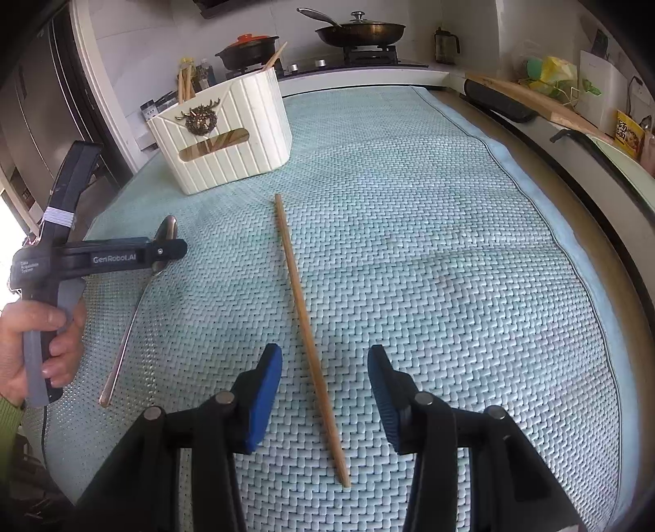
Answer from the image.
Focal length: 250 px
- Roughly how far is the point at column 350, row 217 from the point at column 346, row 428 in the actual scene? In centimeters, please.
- ~16.1 centimeters
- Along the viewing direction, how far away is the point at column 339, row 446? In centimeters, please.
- ~10.8 centimeters
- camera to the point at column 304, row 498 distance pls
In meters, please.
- ~0.092 meters
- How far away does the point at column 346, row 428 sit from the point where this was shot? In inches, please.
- ~4.5 inches
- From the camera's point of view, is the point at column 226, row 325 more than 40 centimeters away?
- No
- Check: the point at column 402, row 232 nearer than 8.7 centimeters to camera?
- No
